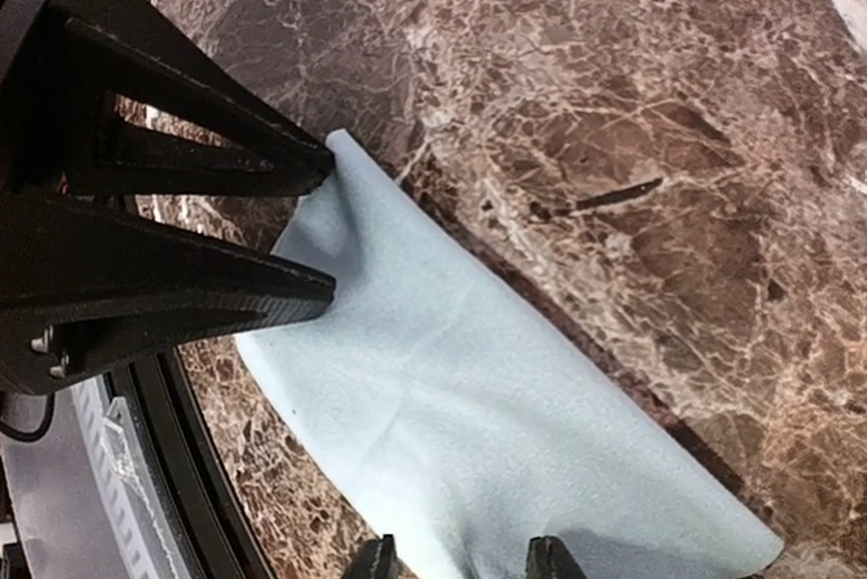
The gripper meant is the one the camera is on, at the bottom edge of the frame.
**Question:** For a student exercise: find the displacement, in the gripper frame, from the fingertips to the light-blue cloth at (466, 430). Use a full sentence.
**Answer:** Seen from the gripper's frame, the fingertips reach the light-blue cloth at (466, 430) by moving 0.1 cm right, 1.6 cm up and 2.2 cm forward.

